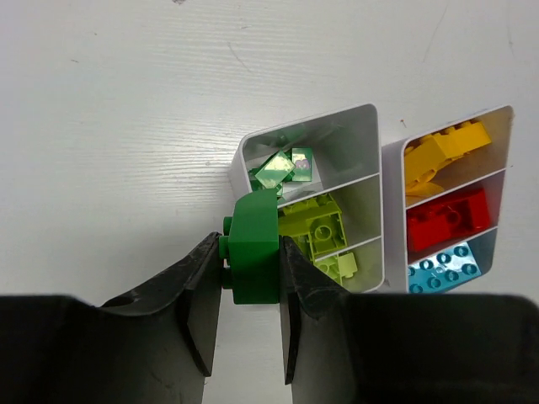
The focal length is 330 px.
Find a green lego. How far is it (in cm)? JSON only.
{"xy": [249, 241], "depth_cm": 13.2}
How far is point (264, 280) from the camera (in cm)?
13.9
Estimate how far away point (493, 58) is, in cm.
38.4
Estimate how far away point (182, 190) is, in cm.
32.2
